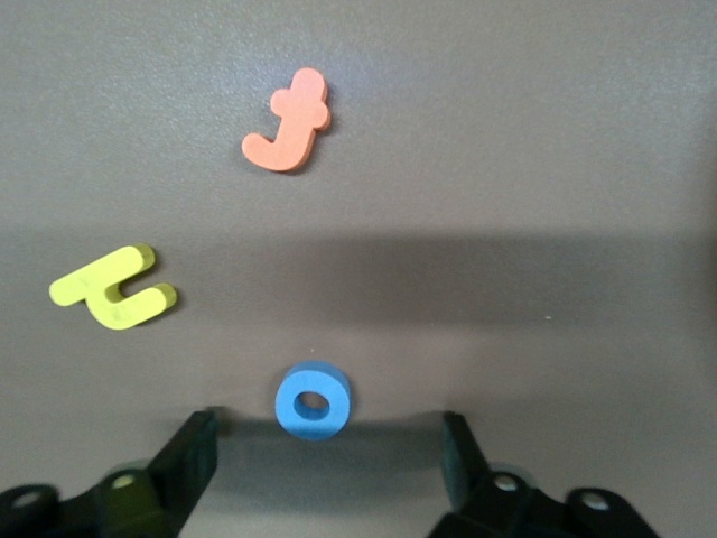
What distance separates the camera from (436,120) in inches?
5.11

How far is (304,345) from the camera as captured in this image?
0.145 m

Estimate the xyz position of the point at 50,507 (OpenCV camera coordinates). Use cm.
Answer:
(-7.2, 5.5, 9.9)

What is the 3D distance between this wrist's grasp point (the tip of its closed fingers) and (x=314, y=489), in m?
0.022

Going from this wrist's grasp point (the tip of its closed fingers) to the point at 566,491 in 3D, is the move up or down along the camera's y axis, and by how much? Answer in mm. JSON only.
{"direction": "down", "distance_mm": 18}

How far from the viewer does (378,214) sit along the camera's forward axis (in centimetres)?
13.6

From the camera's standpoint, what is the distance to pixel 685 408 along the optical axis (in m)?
0.144

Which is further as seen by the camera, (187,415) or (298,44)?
(187,415)

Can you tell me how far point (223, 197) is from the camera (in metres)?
0.136

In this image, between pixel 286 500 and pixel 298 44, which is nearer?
pixel 298 44

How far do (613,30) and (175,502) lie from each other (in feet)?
0.595

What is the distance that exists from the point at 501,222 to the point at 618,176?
0.038 metres

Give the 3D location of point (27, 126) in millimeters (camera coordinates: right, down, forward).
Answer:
(-104, -45, 134)

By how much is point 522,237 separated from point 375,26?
7.7 cm

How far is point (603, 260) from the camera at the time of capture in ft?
0.446

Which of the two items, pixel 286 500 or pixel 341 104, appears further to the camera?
pixel 286 500

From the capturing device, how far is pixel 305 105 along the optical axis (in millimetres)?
123

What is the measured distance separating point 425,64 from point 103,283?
11.9 centimetres

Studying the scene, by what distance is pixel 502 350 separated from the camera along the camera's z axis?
14.3cm

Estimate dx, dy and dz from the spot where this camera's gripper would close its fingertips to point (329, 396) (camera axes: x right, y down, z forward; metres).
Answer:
(0.001, -0.019, -0.022)

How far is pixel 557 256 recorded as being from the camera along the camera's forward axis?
0.447ft

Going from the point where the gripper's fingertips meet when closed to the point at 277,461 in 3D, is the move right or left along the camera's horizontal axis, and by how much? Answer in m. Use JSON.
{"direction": "left", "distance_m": 0.019}

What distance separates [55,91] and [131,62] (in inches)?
1.02

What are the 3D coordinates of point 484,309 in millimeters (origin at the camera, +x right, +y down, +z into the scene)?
(40, 13, 140)

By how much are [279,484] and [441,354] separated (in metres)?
0.076
